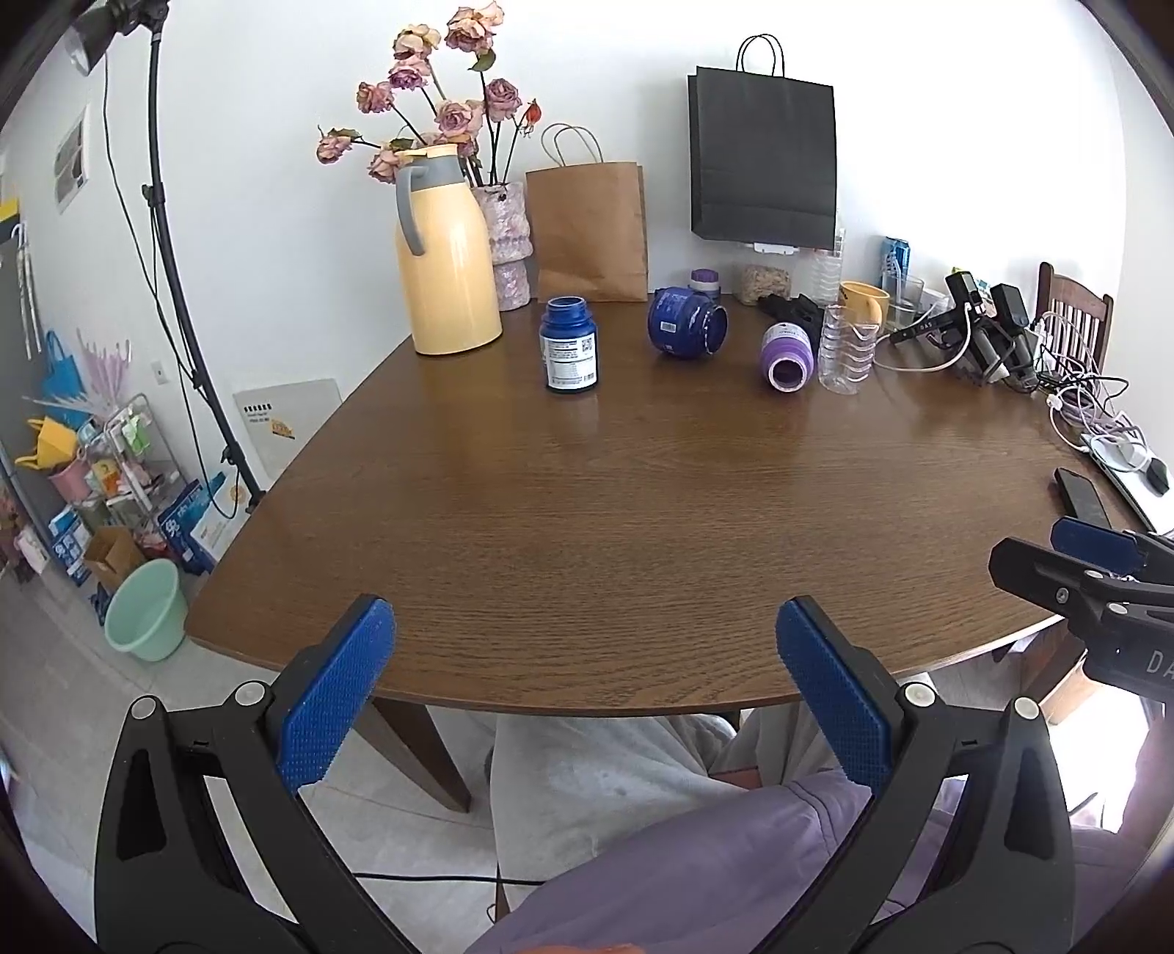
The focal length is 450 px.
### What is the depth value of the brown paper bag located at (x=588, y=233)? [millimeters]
733 mm.

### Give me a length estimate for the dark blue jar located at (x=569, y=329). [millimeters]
104 mm.

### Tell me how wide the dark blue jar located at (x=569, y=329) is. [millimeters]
59 mm.

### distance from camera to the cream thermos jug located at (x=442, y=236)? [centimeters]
53.1 cm.

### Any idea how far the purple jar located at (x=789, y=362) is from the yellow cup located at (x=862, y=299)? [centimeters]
30.7 cm.

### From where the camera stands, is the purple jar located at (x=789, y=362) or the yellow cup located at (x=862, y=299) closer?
The purple jar.

